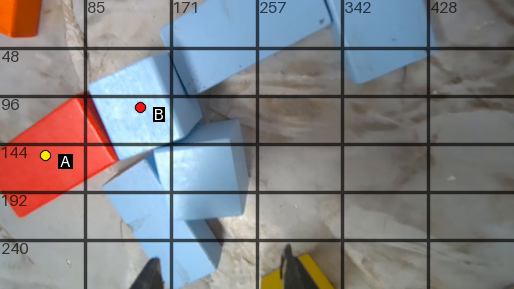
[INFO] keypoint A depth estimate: 11.5 cm.
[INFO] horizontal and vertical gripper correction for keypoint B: Left: 3.2 cm; up: 4.4 cm.
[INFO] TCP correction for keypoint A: Left: 7.4 cm; up: 2.2 cm.
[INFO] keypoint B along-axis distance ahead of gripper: 3.0 cm.
